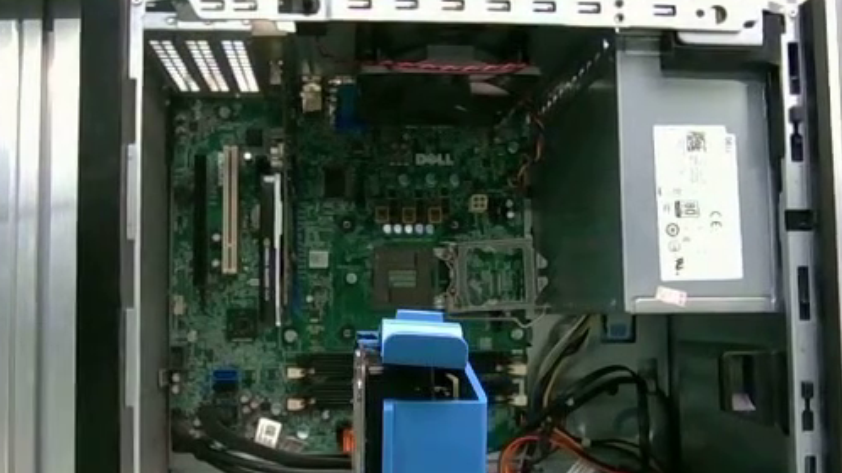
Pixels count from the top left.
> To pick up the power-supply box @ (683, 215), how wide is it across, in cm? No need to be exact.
14
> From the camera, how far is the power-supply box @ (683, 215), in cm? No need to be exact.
33
